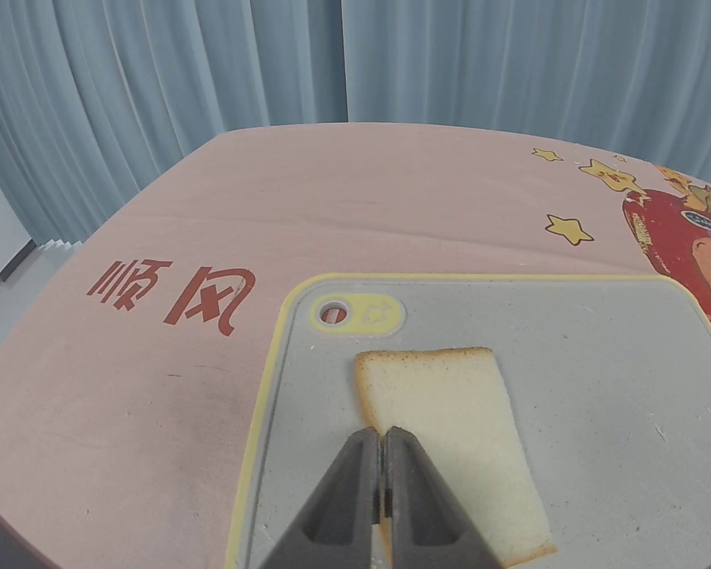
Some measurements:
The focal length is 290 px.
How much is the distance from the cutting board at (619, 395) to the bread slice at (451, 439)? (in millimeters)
84

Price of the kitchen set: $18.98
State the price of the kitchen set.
$18.98

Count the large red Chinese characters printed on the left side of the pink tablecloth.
Two characters

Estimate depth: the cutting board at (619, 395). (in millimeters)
93

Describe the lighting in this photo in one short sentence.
The lighting is soft and even, with muted, low-contrast colours.

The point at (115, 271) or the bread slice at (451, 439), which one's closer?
bread slice at (451, 439)

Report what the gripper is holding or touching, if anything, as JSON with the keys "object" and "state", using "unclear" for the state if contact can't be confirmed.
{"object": "bread slice", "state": "unclear"}

